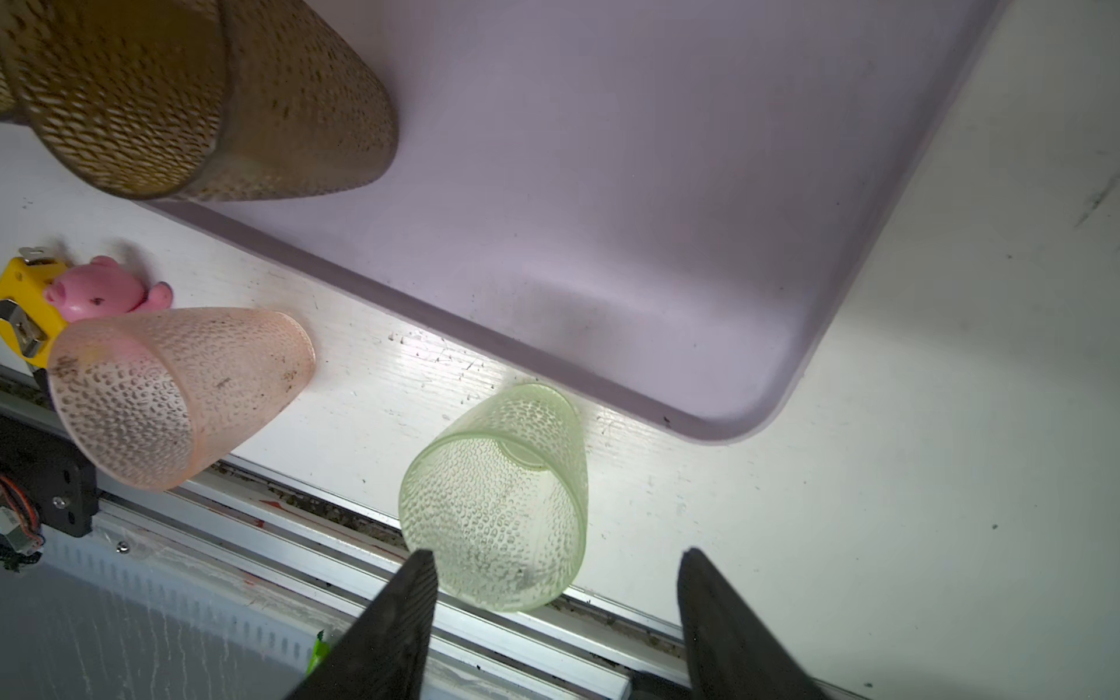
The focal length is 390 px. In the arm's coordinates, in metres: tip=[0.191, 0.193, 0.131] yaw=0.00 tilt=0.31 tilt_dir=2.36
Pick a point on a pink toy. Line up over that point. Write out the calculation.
Pink toy: at (95, 290)
Going straight down, the gripper lands at: (600, 399)
Offset right in the image: about -0.276 m
Offset up in the image: about 0.045 m
Image right, in the arm's axes = (cos(yaw), sin(yaw)) = (cos(0.00), sin(0.00)) = (1.000, 0.000)
Image up, in the arm's axes = (-sin(yaw), cos(yaw)) = (0.000, 1.000)
Move = offset right * image right + offset up * image up = -0.276 * (1.000, 0.000) + 0.045 * (0.000, 1.000) = (-0.276, 0.045) m
Goal = tip + move = (0.191, 0.193) + (-0.276, 0.045) = (-0.085, 0.238) m
Distance to move = sqrt((-0.276)^2 + 0.045^2) = 0.280 m
Lined up to begin with (within 0.02 m)? 0.280 >= 0.02, so no
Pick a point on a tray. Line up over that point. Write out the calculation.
Tray: at (624, 212)
Going straight down, the gripper lands at: (600, 399)
Offset right in the image: about 0.008 m
Offset up in the image: about 0.082 m
Image right, in the arm's axes = (cos(yaw), sin(yaw)) = (cos(0.00), sin(0.00)) = (1.000, 0.000)
Image up, in the arm's axes = (-sin(yaw), cos(yaw)) = (0.000, 1.000)
Move = offset right * image right + offset up * image up = 0.008 * (1.000, 0.000) + 0.082 * (0.000, 1.000) = (0.008, 0.082) m
Goal = tip + move = (0.191, 0.193) + (0.008, 0.082) = (0.199, 0.275) m
Distance to move = sqrt(0.008^2 + 0.082^2) = 0.082 m
Lined up to begin with (within 0.02 m)? 0.082 >= 0.02, so no
